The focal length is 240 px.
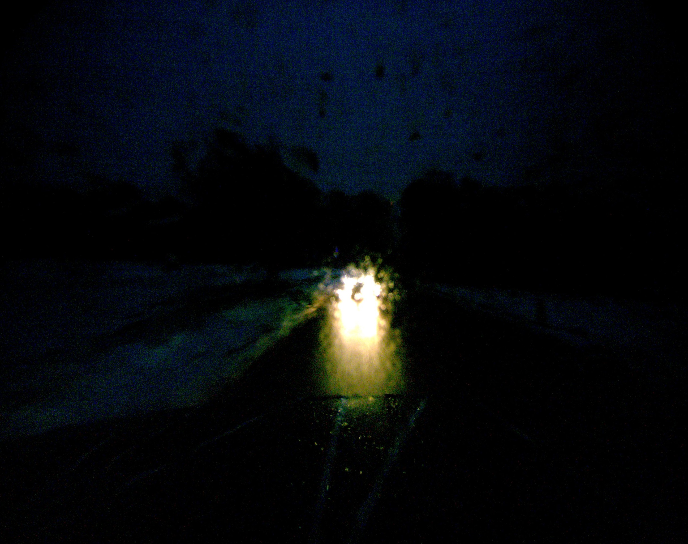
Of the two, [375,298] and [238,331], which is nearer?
[238,331]

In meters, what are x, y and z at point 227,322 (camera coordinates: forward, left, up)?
(6.93, 3.37, -1.36)

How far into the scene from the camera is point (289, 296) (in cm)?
1278

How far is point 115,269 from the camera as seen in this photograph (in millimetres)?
20292

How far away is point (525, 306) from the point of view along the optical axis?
64.6ft

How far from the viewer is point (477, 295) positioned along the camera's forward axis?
2716 centimetres

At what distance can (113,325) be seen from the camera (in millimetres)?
5932

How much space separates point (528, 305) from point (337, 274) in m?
20.5

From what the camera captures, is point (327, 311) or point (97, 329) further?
point (327, 311)

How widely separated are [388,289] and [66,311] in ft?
61.8

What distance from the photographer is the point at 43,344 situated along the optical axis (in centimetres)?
456

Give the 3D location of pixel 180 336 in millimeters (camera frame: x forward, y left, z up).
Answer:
(5506, 3767, -1416)

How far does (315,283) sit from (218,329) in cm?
1342

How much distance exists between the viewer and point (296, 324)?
25.4 feet

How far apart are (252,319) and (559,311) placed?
2163cm

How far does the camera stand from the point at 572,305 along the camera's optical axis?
71.5 ft

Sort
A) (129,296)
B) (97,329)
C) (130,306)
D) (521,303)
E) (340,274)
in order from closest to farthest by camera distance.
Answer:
(97,329) < (130,306) < (129,296) < (521,303) < (340,274)

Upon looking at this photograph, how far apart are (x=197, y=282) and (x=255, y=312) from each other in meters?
8.10

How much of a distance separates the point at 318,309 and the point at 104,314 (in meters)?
6.99

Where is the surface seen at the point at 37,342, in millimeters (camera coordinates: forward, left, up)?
(4598, 5859, -1295)

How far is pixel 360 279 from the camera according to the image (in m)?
18.3

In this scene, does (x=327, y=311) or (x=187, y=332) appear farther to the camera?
(x=327, y=311)

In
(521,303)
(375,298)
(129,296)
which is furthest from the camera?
(521,303)
